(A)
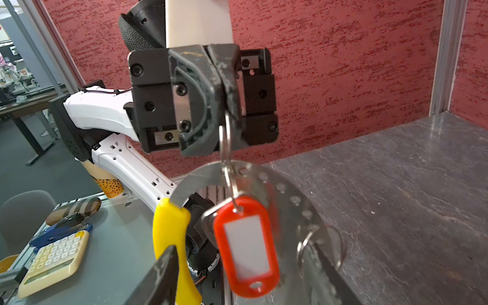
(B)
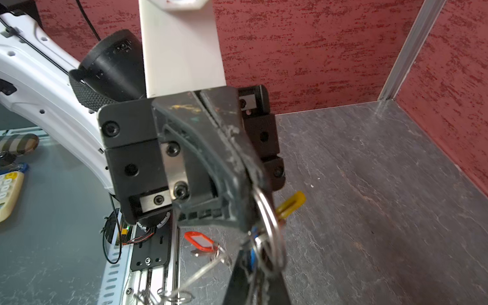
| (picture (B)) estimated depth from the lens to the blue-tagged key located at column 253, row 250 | 7 centimeters |
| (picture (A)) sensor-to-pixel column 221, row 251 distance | 10 centimeters |
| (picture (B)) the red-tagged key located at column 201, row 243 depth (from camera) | 47 centimeters |
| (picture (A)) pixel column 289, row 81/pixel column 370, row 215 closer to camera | Pixel column 370, row 215 |
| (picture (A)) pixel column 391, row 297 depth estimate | 40 centimeters |
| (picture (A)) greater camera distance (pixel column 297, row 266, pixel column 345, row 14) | Pixel column 345, row 14 |
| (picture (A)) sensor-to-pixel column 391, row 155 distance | 64 centimeters |
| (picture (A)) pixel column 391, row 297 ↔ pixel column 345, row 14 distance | 59 centimeters |
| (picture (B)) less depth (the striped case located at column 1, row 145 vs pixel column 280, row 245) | Pixel column 280, row 245 |
